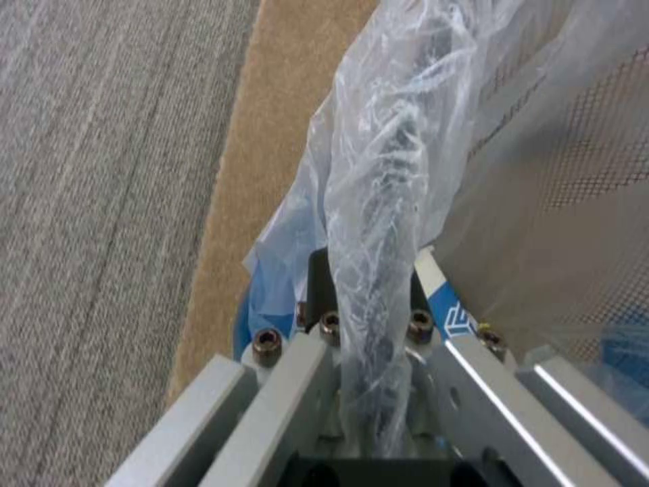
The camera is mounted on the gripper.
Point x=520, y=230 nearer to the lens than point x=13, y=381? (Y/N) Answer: Y.
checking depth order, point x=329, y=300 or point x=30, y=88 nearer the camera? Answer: Point x=329, y=300.
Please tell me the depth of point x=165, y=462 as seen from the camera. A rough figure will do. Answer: About 0.06 m.
